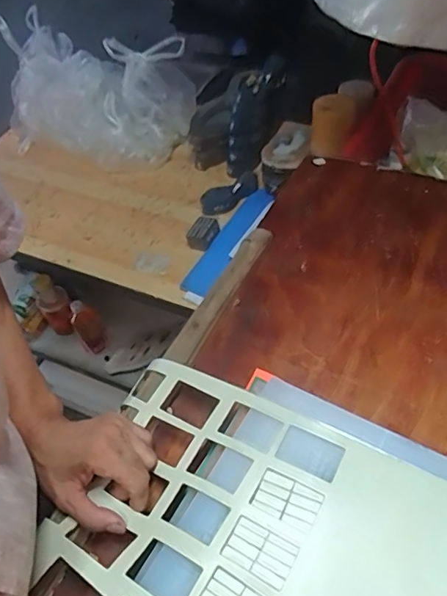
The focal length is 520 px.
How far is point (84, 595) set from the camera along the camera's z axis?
442 mm

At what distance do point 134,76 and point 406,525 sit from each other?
1.08 metres

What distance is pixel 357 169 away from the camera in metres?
0.81

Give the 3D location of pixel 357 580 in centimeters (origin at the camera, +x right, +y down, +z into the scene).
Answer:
(10.5, 22.2, 40.0)

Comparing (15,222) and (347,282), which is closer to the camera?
(15,222)

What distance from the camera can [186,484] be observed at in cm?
46.2

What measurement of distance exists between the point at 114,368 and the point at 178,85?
0.76 metres

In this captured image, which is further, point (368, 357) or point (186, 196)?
point (186, 196)

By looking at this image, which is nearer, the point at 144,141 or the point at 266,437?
the point at 266,437

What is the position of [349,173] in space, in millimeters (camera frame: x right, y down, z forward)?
(195, -192, 810)

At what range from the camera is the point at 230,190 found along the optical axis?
1107 mm

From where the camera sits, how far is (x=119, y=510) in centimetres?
46.0

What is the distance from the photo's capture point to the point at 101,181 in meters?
1.22

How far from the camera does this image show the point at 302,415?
0.49 metres

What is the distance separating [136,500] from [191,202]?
0.80 meters

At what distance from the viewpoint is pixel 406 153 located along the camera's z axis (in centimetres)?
101.9

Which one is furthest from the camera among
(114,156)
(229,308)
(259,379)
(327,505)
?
(114,156)

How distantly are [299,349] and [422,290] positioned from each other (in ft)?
0.57

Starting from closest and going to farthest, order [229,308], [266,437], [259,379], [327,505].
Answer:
[327,505], [266,437], [259,379], [229,308]

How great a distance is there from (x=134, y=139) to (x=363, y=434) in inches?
37.62

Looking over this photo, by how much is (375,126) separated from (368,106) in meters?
0.04

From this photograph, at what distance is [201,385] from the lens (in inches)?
20.80

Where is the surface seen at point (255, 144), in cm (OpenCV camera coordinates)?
(6.9, -33.1, 113.5)
